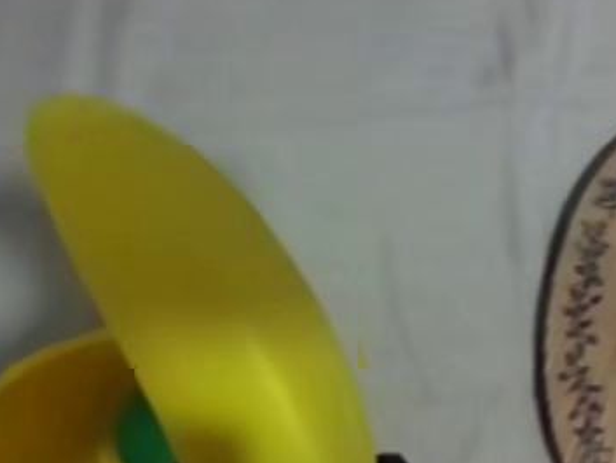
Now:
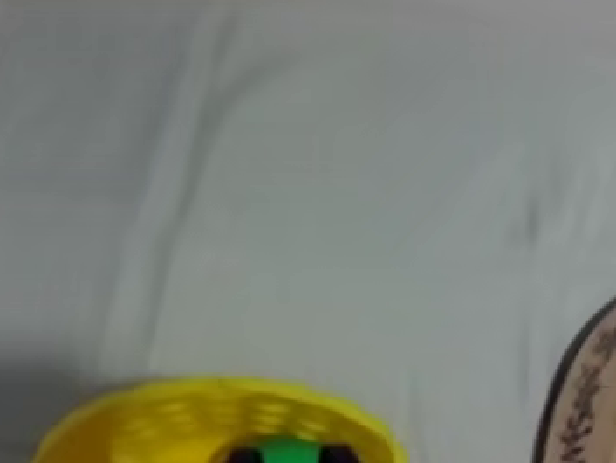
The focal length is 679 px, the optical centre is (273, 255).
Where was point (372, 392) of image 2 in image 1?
[339, 285]
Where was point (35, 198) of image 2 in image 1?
out of view
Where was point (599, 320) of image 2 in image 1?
[601, 164]
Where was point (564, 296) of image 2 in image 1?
[556, 140]
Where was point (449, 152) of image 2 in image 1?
out of view
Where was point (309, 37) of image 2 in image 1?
out of view
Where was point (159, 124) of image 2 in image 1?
[66, 23]
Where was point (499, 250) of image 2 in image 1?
[471, 94]
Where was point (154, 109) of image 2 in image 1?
[58, 7]
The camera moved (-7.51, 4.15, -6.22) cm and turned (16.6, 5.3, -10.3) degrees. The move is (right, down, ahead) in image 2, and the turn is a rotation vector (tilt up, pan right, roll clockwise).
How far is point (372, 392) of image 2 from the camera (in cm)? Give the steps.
In image 1: (339, 285)
Lens distortion: small
Corrected for the turn = (339, 285) rotated by (-16.6, -5.3, 10.3) degrees = (253, 495)
Parallax in x = 253 - 372 = -119 px
Pixels from centre = 253 - 273 = -20 px
Depth = (focal length * move right - pixels from centre * move ahead) / parallax = (679 * (-7.51) - (-20) * (-6.22)) / (-119) = (-5099.29 - 124.4) / (-119) = -5223.69 / (-119) = 43.9 cm
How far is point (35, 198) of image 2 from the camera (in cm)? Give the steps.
In image 1: out of view, so can't triangulate
Depth by eye ~ 48.4 cm
